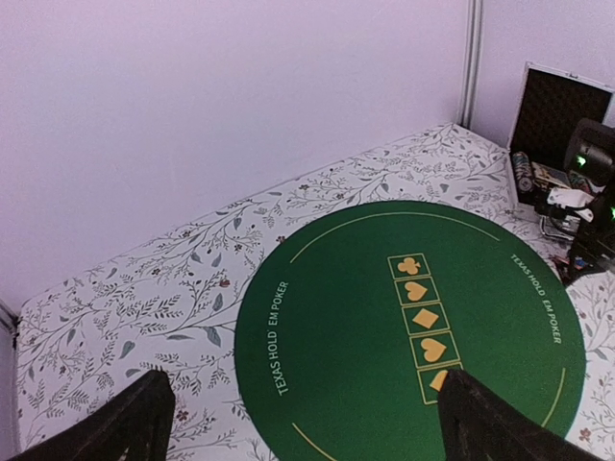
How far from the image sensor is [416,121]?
746 mm

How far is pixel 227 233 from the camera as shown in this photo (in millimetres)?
545

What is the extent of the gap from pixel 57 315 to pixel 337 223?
50.8 centimetres

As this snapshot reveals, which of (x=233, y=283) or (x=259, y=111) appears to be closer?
(x=233, y=283)

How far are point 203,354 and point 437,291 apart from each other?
1.046ft

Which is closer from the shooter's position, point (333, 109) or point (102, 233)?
point (102, 233)

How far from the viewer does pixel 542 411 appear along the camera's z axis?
264 mm

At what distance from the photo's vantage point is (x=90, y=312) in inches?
17.03

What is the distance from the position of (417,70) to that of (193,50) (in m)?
0.493

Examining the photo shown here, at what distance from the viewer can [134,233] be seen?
1.724ft

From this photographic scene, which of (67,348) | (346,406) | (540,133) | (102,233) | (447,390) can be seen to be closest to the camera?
(447,390)

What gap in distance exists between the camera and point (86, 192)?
1.445 ft

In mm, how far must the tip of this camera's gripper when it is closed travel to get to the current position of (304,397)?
271

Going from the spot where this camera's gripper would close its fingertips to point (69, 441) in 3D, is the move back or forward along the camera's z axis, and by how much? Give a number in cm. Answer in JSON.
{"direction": "back", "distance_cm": 4.5}

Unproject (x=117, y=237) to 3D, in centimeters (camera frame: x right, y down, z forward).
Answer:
(-32.8, 2.0, 51.1)

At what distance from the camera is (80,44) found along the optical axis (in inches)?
12.73

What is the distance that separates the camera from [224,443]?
292mm

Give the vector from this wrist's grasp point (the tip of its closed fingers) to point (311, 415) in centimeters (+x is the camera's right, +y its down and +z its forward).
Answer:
(0.7, 15.0, 21.7)

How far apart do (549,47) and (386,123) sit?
0.439m

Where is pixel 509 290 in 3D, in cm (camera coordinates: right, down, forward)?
(29.2, 9.1, 39.8)

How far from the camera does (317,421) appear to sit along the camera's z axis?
0.306m

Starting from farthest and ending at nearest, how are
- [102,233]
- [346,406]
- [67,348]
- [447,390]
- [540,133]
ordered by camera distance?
[540,133]
[102,233]
[67,348]
[346,406]
[447,390]

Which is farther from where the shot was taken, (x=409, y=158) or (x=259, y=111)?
(x=409, y=158)

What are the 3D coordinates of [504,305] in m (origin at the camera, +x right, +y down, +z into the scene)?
(0.271, 0.108, 0.381)

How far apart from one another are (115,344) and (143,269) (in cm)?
14.4

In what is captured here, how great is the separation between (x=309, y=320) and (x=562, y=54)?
75.1 cm

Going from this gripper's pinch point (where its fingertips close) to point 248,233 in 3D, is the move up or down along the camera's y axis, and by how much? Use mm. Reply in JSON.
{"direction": "up", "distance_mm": 40}
